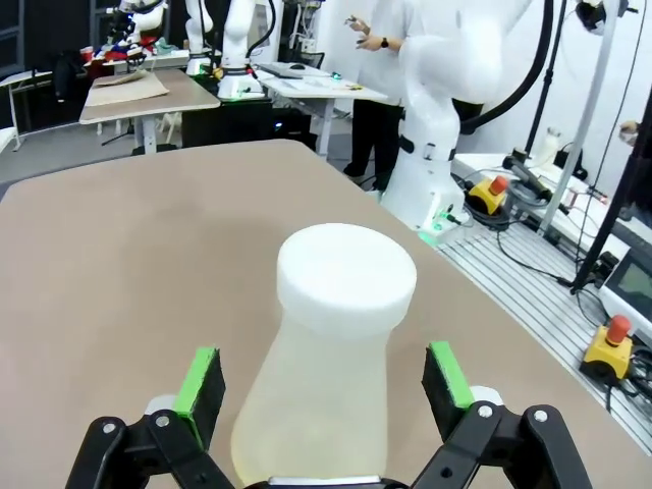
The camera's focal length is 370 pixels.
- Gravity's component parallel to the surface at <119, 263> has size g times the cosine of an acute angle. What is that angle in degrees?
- 90 deg
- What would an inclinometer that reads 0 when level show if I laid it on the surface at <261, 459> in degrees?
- 81 deg
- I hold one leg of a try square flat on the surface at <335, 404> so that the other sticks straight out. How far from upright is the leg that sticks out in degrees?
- 82 deg
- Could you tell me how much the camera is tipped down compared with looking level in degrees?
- 33 deg
